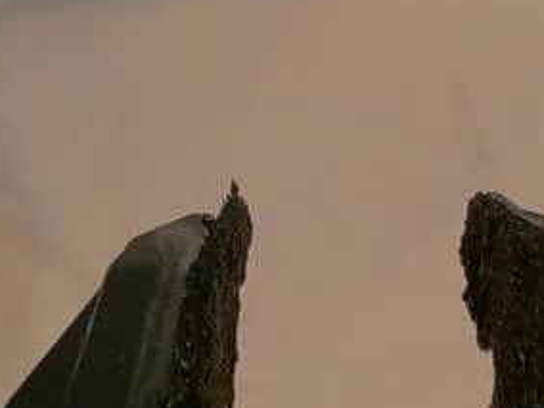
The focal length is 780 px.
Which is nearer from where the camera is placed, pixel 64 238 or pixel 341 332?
pixel 341 332

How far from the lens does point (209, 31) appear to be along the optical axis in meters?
0.75

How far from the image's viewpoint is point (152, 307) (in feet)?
0.24

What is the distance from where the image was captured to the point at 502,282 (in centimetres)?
9.6

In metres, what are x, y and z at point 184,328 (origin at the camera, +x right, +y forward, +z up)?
(-0.008, 0.073, -0.011)

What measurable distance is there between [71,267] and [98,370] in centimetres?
48.2

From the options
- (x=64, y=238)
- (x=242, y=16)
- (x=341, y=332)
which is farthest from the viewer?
(x=242, y=16)

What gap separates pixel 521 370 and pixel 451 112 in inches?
20.59

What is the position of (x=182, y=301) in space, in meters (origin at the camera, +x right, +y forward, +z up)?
(-0.008, 0.075, -0.009)

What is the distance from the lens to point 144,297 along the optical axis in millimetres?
75

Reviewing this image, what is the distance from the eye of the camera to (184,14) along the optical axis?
0.78 metres

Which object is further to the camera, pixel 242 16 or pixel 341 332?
pixel 242 16

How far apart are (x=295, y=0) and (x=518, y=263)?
27.62 inches

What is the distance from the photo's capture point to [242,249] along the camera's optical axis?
10.5 centimetres

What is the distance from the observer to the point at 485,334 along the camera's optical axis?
0.11 meters

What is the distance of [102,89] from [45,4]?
191 mm

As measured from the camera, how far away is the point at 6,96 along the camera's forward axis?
2.391ft

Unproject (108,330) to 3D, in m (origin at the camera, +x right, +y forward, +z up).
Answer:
(-0.015, 0.072, -0.012)

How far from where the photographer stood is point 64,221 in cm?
57.1

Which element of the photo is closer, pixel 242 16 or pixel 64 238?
pixel 64 238

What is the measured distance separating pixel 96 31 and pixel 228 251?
73.3 centimetres

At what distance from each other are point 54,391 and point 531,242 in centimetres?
5.2

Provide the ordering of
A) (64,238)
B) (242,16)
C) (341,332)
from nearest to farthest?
(341,332)
(64,238)
(242,16)
